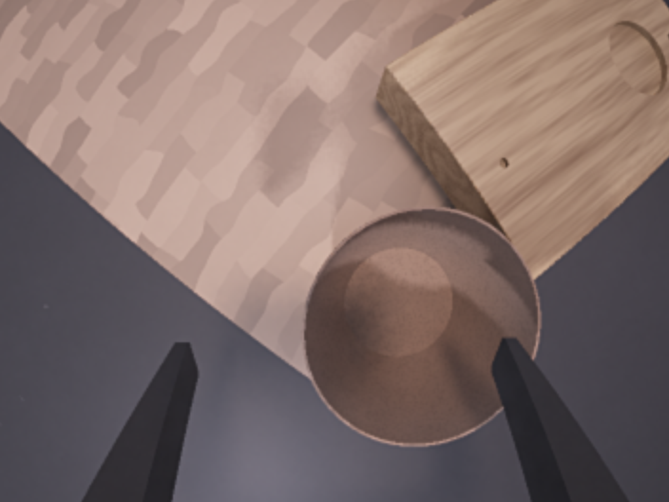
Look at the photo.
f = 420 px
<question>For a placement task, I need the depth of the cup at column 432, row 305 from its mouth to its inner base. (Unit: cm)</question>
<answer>6.8 cm</answer>
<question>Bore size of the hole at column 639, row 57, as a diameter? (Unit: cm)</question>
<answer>4.4 cm</answer>
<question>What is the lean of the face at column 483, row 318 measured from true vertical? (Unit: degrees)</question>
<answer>18 deg</answer>
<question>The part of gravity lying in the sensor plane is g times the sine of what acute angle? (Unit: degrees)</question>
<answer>3 deg</answer>
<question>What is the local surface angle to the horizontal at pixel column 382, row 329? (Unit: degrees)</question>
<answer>0 deg</answer>
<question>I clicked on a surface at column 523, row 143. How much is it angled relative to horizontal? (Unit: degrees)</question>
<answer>0 deg</answer>
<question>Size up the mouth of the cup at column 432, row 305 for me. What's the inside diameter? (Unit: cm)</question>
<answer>9.1 cm</answer>
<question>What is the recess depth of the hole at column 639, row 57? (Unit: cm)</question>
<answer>0.6 cm</answer>
